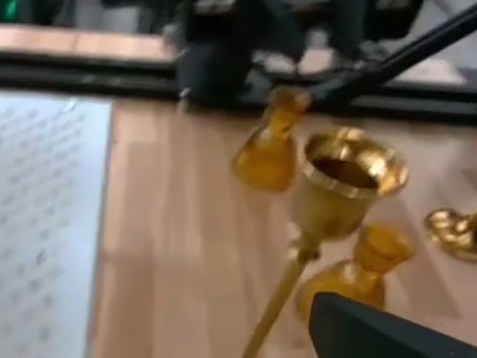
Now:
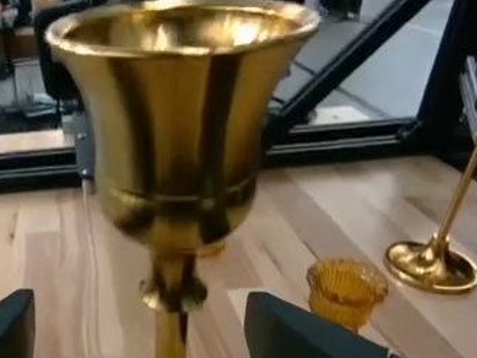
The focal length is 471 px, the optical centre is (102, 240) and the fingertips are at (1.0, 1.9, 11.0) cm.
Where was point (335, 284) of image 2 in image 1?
[377, 240]
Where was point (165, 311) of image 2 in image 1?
[297, 262]
